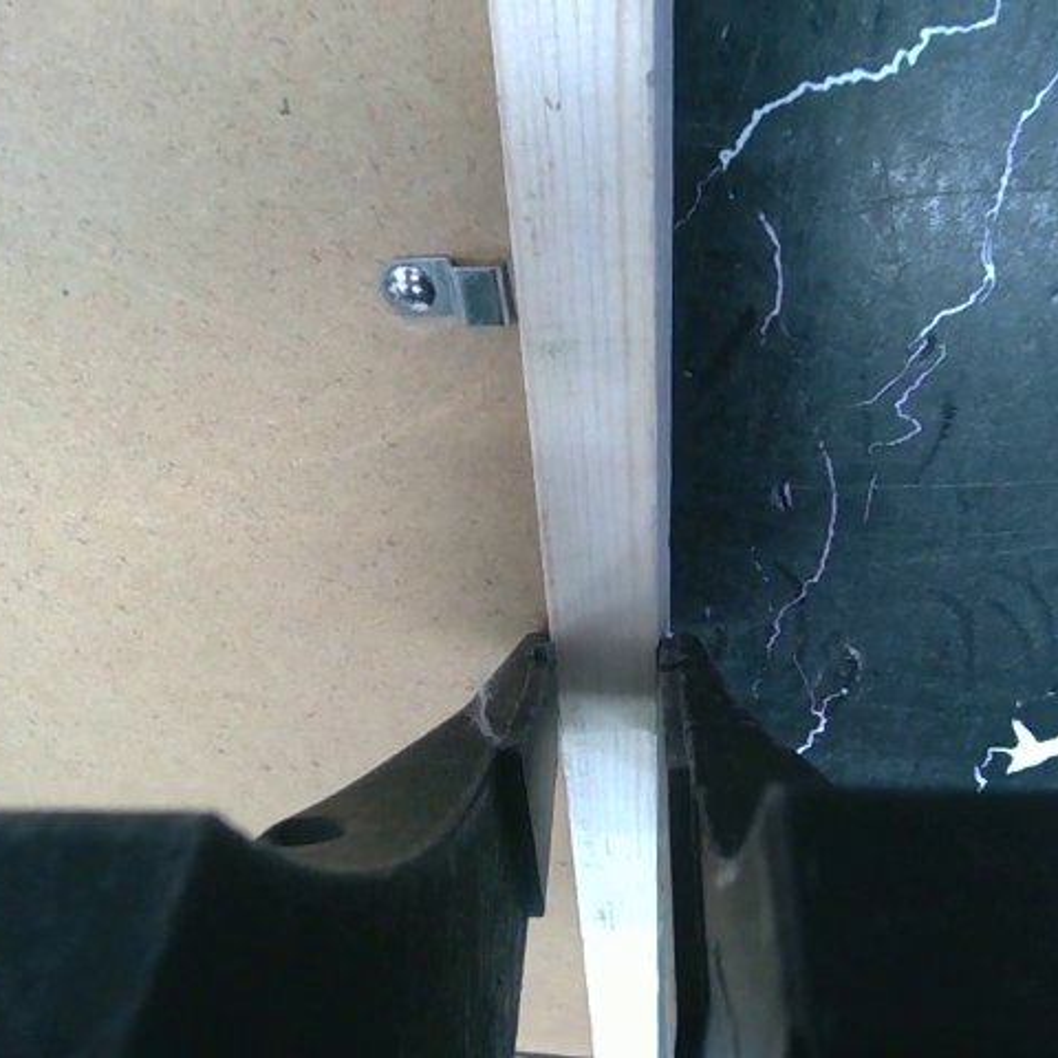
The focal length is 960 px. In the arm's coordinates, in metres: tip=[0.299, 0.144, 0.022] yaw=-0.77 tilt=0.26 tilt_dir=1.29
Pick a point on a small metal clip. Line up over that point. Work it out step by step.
Small metal clip: at (433, 287)
Where the gripper would land: (616, 614)
Offset right in the image: about -0.021 m
Offset up in the image: about 0.056 m
Image right, in the arm's axes = (cos(yaw), sin(yaw)) = (cos(-0.77), sin(-0.77)) = (0.718, -0.696)
Image up, in the arm's axes = (-sin(yaw), cos(yaw)) = (0.696, 0.718)
Move = offset right * image right + offset up * image up = -0.021 * (0.718, -0.696) + 0.056 * (0.696, 0.718) = (0.024, 0.055) m
Target = tip + move = (0.299, 0.144) + (0.024, 0.055) = (0.323, 0.199) m
Distance to move = sqrt(0.024^2 + 0.055^2) = 0.060 m
Lined up already (within 0.02 m)? 0.060 >= 0.02, so no
